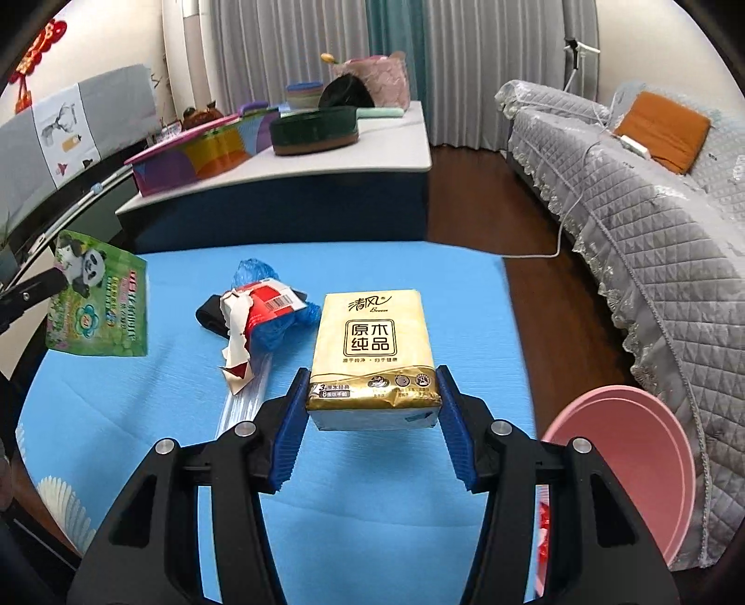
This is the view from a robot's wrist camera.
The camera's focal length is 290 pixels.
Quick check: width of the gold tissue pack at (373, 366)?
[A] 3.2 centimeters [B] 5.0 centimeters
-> B
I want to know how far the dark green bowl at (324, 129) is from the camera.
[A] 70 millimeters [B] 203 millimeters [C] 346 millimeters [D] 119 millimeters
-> C
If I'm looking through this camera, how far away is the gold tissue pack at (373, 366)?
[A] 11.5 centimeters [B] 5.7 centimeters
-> A
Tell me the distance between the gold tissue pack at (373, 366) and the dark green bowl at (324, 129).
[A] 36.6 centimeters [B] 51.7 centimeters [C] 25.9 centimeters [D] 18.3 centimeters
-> A
